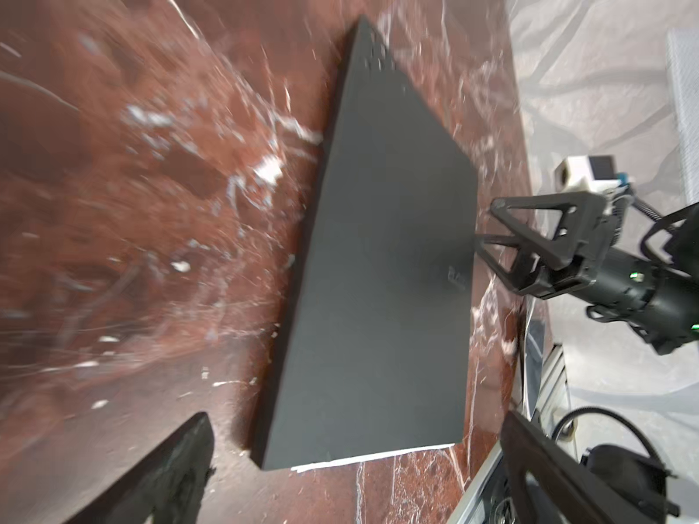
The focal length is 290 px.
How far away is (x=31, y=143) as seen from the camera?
121 millimetres

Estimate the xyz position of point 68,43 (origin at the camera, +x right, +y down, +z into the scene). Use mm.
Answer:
(-122, -89, 130)

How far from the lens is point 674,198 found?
0.47 metres

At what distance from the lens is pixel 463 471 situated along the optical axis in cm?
32.3

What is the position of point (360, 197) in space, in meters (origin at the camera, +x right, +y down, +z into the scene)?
(0.009, -0.047, 0.227)

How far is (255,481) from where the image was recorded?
171mm

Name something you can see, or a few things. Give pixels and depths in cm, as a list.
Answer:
- folder [384, 295]: 23.8 cm
- files [365, 452]: 21.3 cm

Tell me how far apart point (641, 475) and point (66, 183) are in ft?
1.75

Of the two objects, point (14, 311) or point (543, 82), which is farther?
point (543, 82)

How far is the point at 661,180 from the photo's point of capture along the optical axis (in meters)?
0.47

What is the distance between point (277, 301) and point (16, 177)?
0.12 meters

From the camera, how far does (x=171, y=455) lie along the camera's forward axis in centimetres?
7.6

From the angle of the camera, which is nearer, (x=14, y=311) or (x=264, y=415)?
(x=14, y=311)

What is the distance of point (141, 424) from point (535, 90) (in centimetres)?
75.2

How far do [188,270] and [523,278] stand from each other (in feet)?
1.13

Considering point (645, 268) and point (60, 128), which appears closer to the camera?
point (60, 128)

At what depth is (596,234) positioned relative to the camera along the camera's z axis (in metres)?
0.25

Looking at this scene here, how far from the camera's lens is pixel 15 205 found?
4.60 inches
